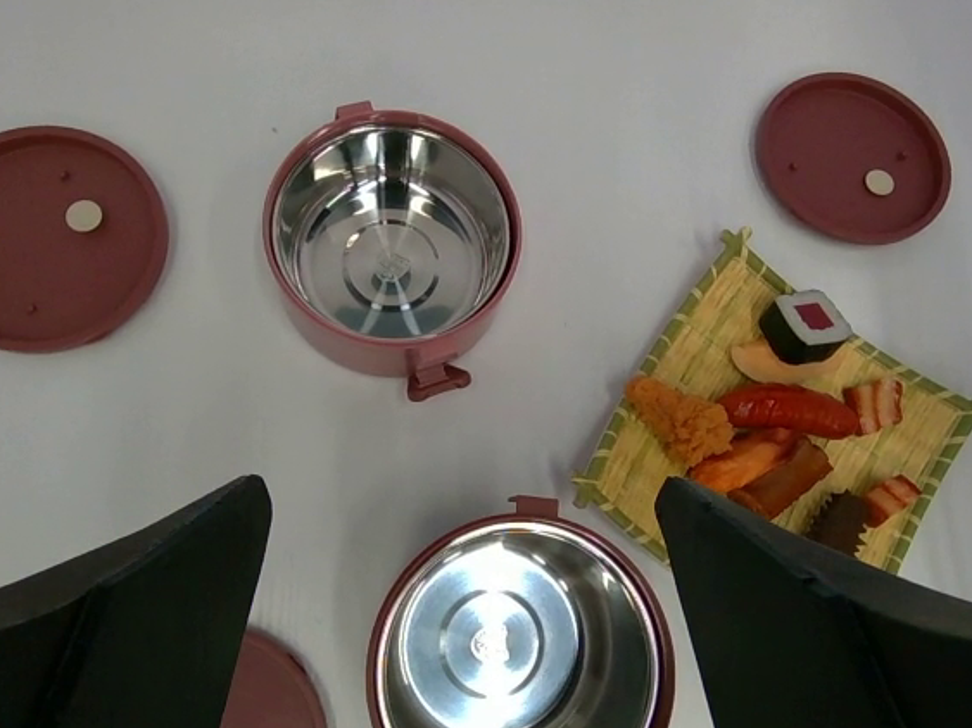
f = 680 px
[request] Measure the straight-line distance from the sushi roll @ <803, 326> to the red lid @ <44, 219>.
[reply] About 47.6 cm
[request] I'm curious how long the food @ <687, 423> is.
[reply] About 6.0 cm
[request] So how far away from us is the red lid @ <44, 219> in this picture?
[reply] About 41.0 cm
[request] Give me the width of the food @ <687, 423>, please.
[reply] About 3.3 cm
[request] distance from camera to the sushi roll @ <803, 326>?
[reply] About 41.9 cm
